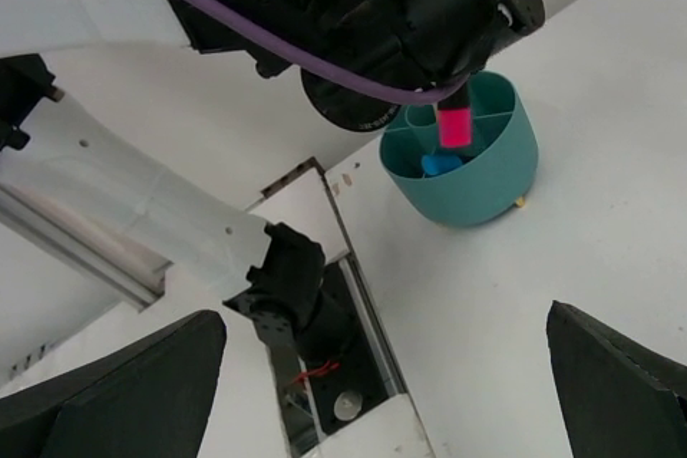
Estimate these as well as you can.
> fingers to the teal cup how far
Give it in cm. A rough figure will do.
39 centimetres
